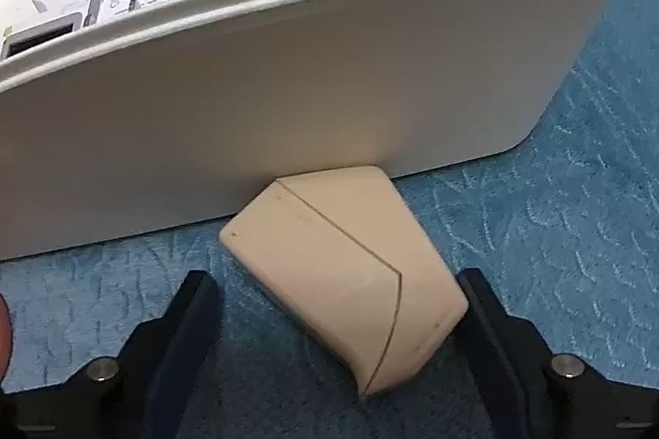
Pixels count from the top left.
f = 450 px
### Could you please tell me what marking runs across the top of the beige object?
A thin, dark, bent line

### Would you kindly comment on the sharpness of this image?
The image is somewhat soft, though the main shapes are clear.

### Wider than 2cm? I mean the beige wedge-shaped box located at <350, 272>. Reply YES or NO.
YES.

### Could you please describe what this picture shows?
A beige, angular object rests on a blue textured surface against a large pale grey-white object, with two dark gripper fingers on either side of it.

